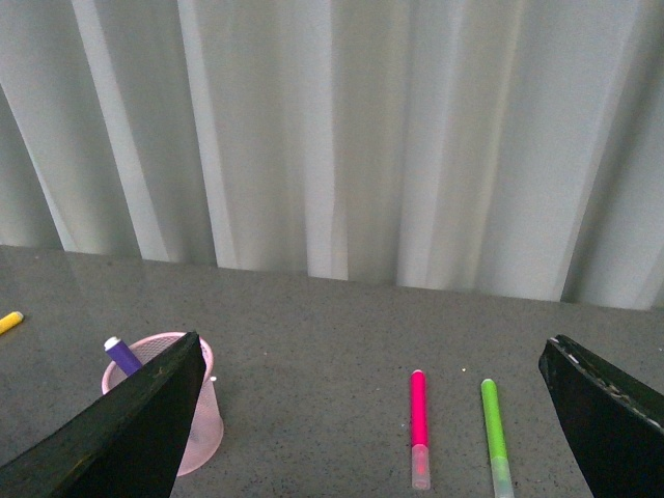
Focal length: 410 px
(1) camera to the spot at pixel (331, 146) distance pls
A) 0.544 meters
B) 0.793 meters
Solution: A) 0.544 meters
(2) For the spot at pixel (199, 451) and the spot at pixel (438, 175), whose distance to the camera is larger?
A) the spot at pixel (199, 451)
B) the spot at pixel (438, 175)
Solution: B) the spot at pixel (438, 175)
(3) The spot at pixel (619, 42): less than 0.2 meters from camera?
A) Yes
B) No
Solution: B) No
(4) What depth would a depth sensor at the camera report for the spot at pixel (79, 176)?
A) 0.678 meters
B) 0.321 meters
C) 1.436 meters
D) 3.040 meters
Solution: A) 0.678 meters
